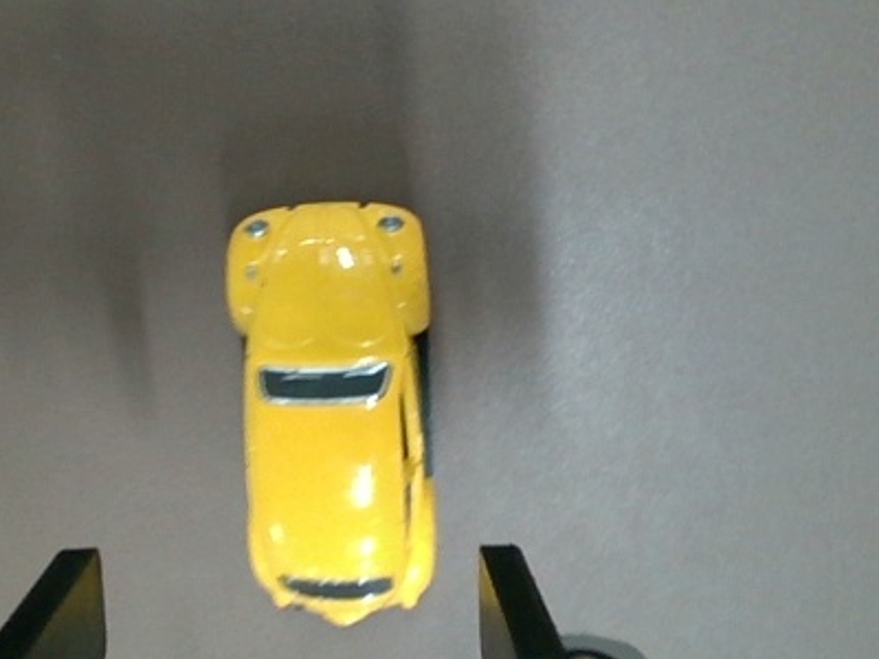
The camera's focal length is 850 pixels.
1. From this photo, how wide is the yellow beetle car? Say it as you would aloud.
Four centimetres
